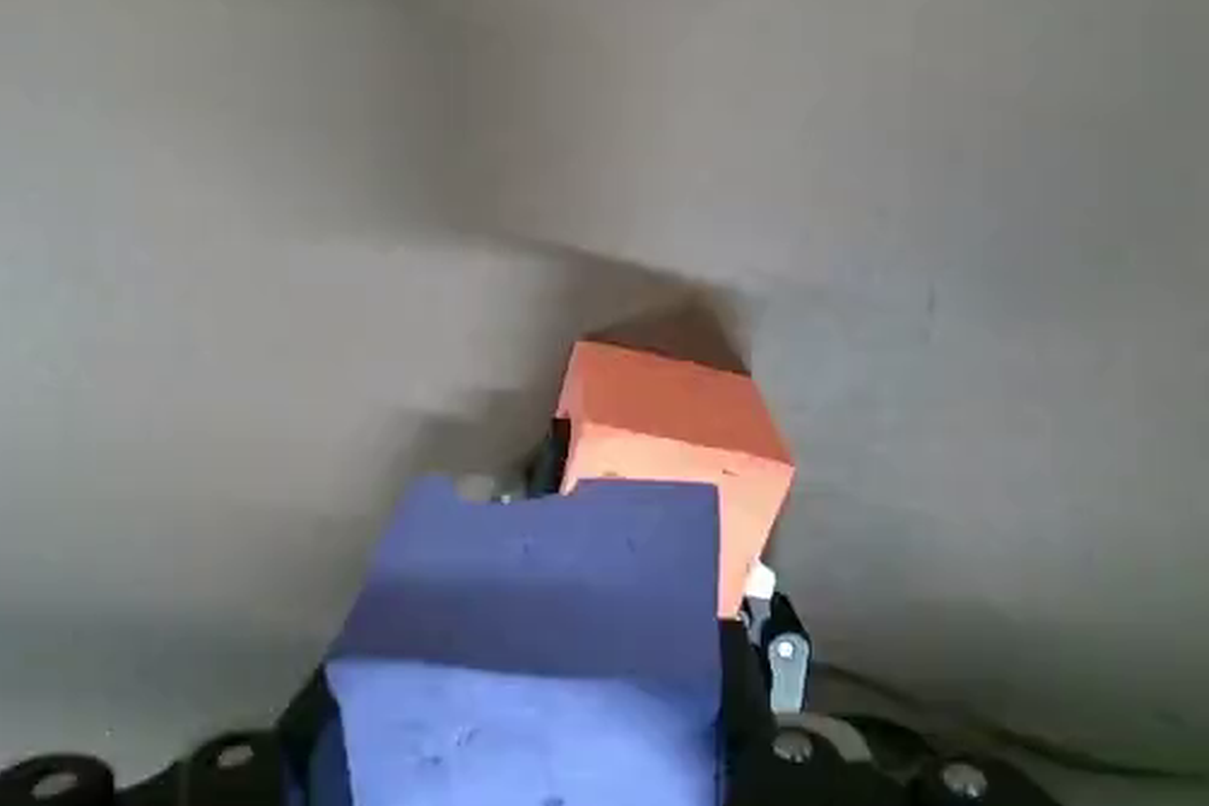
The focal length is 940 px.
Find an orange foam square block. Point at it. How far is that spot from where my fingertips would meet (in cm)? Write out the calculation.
Where the fingertips would meet: pixel (549, 652), depth ~ 15.6 cm
Orange foam square block: pixel (653, 417), depth ~ 24.5 cm
Forward = object depth - fingertip depth = 24.5 - 15.6 = 8.9 cm
Right of the fingertips ~ 2.3 cm
Down from the fingertips ~ -3.1 cm
Straight-line distance = sqrt(forward**2 + right**2 + down**2) = sqrt(8.9**2 + 2.3**2 + (-3.1)**2) = 9.7 cm
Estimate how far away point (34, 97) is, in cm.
27.0
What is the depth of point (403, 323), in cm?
29.6
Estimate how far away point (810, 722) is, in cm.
12.3
